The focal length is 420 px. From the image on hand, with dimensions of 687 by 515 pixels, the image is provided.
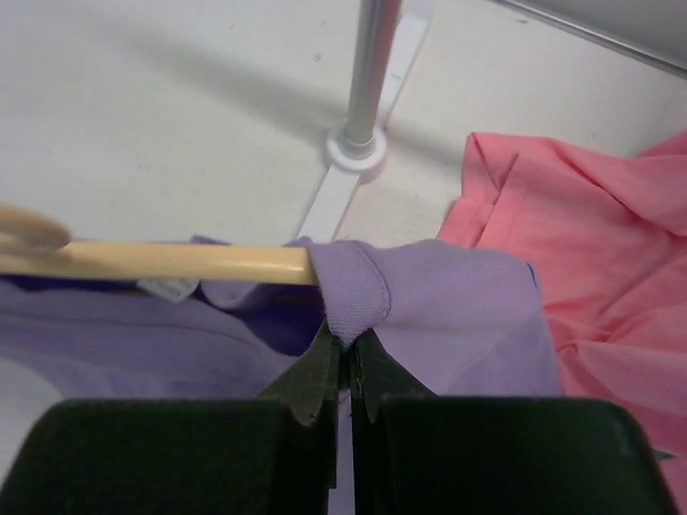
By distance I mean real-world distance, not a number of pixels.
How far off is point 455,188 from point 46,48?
439 mm

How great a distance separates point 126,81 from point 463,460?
0.497m

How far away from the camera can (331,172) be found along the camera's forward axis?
388mm

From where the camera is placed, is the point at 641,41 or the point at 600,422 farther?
the point at 641,41

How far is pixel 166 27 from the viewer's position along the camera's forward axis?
442mm

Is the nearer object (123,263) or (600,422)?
(600,422)

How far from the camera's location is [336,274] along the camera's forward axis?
0.443ft

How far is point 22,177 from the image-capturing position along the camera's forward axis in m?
0.390

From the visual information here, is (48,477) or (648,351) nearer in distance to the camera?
(48,477)

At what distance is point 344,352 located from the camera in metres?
0.112

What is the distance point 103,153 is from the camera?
401 millimetres

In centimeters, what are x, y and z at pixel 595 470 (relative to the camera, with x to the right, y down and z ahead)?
(1.8, 1.5, 3.1)

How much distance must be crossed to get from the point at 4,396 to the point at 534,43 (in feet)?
2.004

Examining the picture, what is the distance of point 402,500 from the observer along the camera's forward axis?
0.102 feet

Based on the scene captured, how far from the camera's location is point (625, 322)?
0.346 metres

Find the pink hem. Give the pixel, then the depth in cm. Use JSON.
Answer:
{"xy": [601, 247], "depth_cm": 39.0}

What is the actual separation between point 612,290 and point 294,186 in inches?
12.13

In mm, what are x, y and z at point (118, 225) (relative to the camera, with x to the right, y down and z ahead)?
(-210, -32, 383)
